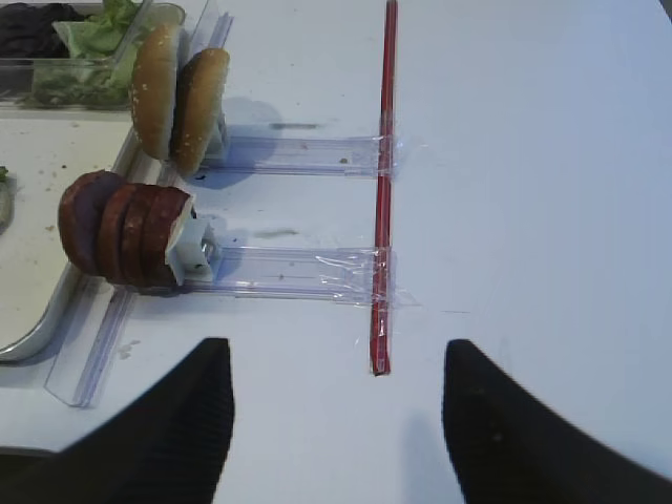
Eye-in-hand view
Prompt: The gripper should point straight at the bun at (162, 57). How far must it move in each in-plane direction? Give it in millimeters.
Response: Left: 106 mm / up: 60 mm.

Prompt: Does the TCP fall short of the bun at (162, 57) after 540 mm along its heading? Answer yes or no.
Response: No.

